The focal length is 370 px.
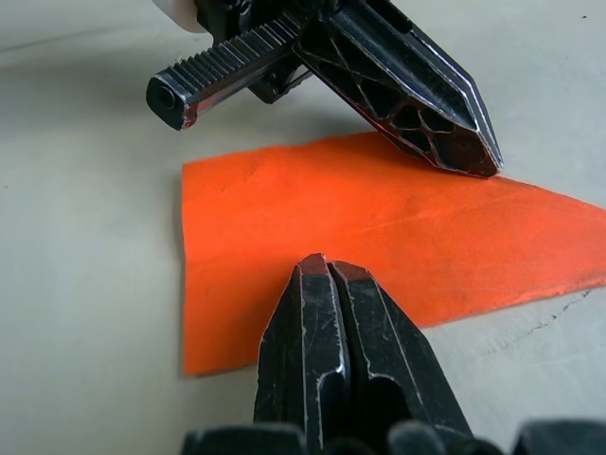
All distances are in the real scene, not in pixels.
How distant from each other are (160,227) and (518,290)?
0.363 ft

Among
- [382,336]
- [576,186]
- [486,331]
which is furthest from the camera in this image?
[576,186]

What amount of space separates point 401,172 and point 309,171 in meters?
0.032

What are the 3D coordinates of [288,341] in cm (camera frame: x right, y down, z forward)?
(-0.2, 2.1, 6.6)

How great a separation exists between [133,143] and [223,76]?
60 millimetres

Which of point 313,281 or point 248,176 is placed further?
point 248,176

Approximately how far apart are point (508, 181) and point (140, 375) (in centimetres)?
12.7

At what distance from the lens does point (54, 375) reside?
9.7 cm

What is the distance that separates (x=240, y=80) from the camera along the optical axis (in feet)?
0.367

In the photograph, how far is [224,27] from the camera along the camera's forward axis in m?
0.122

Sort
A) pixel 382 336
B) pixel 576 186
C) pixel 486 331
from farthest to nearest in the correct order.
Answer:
pixel 576 186
pixel 486 331
pixel 382 336

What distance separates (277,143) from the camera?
0.461 feet

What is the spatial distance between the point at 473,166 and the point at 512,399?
0.071 metres

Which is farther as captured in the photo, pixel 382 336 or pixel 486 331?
pixel 486 331

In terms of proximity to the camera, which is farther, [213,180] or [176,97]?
[213,180]

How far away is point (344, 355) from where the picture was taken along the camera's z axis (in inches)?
2.41

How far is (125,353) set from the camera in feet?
0.326

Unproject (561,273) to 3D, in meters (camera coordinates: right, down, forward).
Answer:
(0.073, 0.013, 0.102)

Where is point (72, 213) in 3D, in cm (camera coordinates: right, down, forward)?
(-8.1, -0.4, 12.9)

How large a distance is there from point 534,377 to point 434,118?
0.077m

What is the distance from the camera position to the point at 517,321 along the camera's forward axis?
3.83 inches

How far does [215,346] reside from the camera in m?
0.097

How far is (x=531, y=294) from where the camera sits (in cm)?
10.0
